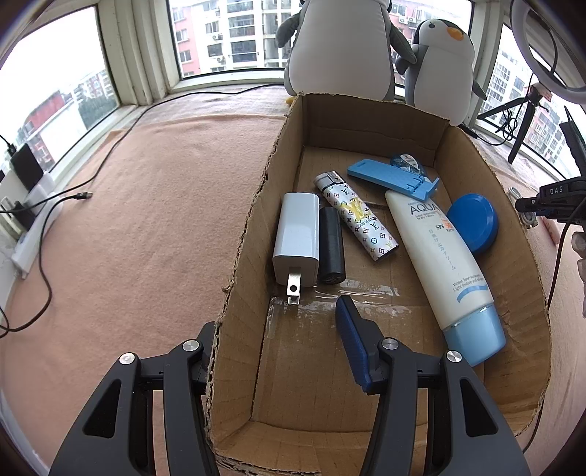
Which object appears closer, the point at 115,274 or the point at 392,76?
the point at 115,274

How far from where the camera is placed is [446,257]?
0.371 feet

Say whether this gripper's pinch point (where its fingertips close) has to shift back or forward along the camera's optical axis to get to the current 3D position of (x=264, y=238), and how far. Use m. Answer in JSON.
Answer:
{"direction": "back", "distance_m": 0.019}

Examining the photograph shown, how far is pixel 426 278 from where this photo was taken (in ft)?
0.387

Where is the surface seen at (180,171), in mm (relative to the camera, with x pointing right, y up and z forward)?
(-116, 77, 213)

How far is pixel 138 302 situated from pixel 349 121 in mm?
244

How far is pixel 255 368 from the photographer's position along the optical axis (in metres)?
0.102

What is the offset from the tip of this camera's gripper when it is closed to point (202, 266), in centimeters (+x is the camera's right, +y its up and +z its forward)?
(-6.0, 1.9, 2.1)

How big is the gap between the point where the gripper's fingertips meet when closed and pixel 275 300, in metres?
0.007

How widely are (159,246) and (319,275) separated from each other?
126mm

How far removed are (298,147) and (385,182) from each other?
82mm

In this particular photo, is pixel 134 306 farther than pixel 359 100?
No

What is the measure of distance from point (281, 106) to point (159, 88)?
328 millimetres

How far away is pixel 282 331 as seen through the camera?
12.1 centimetres

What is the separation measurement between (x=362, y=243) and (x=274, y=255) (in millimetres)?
68

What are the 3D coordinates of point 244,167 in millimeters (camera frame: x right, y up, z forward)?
(-43, 74, 210)

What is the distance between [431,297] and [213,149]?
9.92 inches

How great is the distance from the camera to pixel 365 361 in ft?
0.228

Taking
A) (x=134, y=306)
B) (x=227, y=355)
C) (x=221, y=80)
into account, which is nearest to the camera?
(x=227, y=355)

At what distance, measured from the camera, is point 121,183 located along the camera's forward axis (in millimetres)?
212

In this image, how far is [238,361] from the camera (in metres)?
0.080

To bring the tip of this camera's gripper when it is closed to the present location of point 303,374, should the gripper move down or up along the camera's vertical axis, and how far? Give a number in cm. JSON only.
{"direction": "down", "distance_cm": 3.6}

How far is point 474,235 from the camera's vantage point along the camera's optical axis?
124mm

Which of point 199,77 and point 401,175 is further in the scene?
point 199,77

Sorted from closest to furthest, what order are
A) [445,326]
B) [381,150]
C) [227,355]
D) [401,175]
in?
[227,355]
[445,326]
[401,175]
[381,150]

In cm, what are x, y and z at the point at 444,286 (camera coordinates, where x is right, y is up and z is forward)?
(8.9, -2.4, 10.5)

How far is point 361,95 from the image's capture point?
0.894 feet
